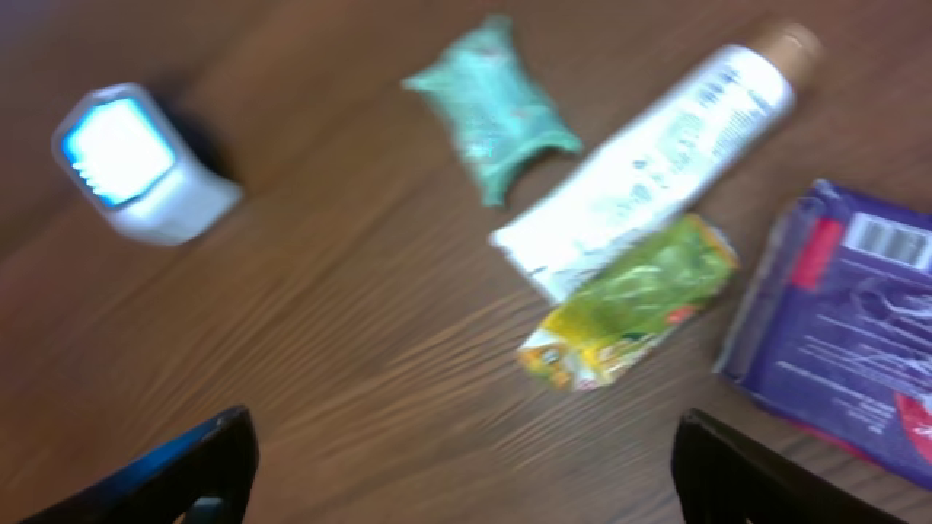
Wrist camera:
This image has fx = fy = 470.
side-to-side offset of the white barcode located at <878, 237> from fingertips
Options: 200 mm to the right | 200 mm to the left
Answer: 200 mm to the right
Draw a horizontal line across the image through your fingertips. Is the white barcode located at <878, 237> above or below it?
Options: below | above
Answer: above
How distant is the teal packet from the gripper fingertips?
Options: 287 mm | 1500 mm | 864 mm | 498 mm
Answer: 287 mm
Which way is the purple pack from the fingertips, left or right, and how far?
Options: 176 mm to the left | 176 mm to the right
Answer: 176 mm to the right
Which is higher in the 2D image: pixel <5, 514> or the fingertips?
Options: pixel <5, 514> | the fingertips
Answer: the fingertips
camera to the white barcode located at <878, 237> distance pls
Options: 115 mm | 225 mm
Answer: 225 mm
